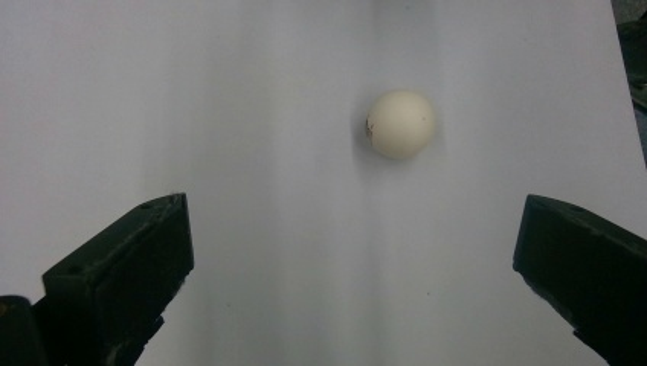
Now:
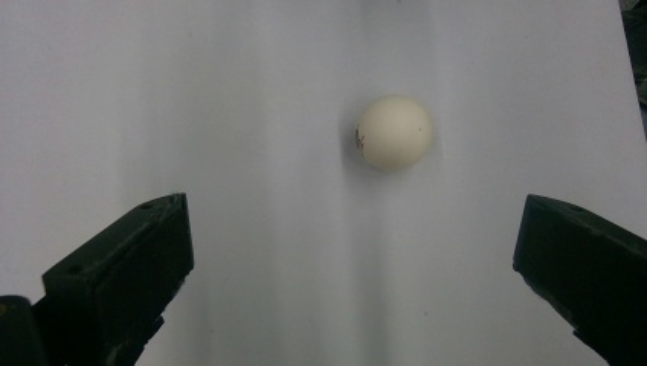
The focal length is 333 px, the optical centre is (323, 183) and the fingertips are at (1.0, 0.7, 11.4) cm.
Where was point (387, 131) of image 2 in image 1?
[394, 121]
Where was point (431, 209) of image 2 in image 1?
[434, 197]
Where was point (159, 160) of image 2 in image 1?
[178, 158]
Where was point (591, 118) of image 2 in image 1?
[587, 115]
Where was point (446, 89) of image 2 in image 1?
[450, 86]
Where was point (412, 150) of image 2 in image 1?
[417, 138]
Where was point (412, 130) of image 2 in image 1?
[417, 120]
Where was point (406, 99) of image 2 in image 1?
[412, 93]
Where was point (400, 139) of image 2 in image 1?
[406, 129]
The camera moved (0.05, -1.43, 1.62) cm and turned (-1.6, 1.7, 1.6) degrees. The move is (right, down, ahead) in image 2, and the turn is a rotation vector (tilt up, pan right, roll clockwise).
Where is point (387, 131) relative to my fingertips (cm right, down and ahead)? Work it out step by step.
Same point in image 1: (394, 121)
Lens distortion: small
Without the rotation = (394, 121) rotated by (1.6, -1.7, -1.6) degrees = (382, 110)
Disparity in y = 110 − 131 = -21 px
Pixels from centre = 110 − 183 = -73 px
Depth = (focal length × move down − pixels from centre × move ahead) / disparity = (333 × (-1.43) − (-73) × 1.62) / (-21) = (-476.19 − (-118.26)) / (-21) = -357.93 / (-21) = 17.0 cm
Right of the camera = (x − centre x) × depth / focal length = (387 − 323) × 17.0 / 333 = 3.3 cm
Down from the camera = (y − centre y) × depth / focal length = (131 − 183) × 17.0 / 333 = -2.7 cm
Offset = (right, down, depth) − fingertips = (3.3, -2.7, 17.0) − (1.0, 0.7, 11.4) = (2.3, -3.4, 5.6) cm
If I closed now, would that point be between the fingertips? no
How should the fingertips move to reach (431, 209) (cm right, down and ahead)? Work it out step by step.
Same point in image 1: (434, 197)
Lens distortion: small
Without the rotation = (434, 197) rotated by (1.6, -1.7, -1.6) degrees = (423, 185)
Disparity in y = 185 − 209 = -24 px
Pixels from centre = 185 − 183 = 2 px
Depth = (focal length × move down − pixels from centre × move ahead) / disparity = (333 × (-1.43) − 2 × 1.62) / (-24) = (-476.19 − 3.24) / (-24) = -479.43 / (-24) = 20.0 cm
Right of the camera = (x − centre x) × depth / focal length = (431 − 323) × 20.0 / 333 = 6.5 cm
Down from the camera = (y − centre y) × depth / focal length = (209 − 183) × 20.0 / 333 = 1.6 cm
Offset = (right, down, depth) − fingertips = (6.5, 1.6, 20.0) − (1.0, 0.7, 11.4) = (5.5, 0.9, 8.6) cm
If I closed now, would that point be between the fingertips? no
